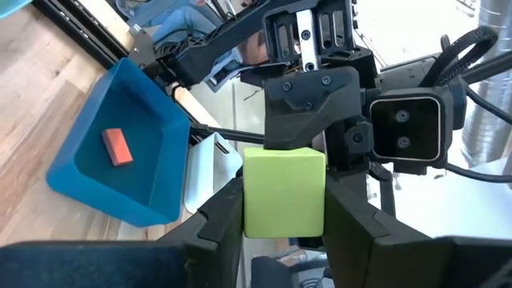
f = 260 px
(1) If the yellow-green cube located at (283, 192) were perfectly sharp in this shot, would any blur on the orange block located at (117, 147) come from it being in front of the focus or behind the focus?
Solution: Behind the focus.
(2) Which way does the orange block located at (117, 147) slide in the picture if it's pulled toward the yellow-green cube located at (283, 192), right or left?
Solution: Right.
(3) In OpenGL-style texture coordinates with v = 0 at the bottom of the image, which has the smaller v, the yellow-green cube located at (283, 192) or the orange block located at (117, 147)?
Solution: The yellow-green cube.
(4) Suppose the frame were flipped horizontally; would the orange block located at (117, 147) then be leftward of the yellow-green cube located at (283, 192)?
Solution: No.
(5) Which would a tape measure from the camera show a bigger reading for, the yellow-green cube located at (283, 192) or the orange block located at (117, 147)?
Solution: The orange block.
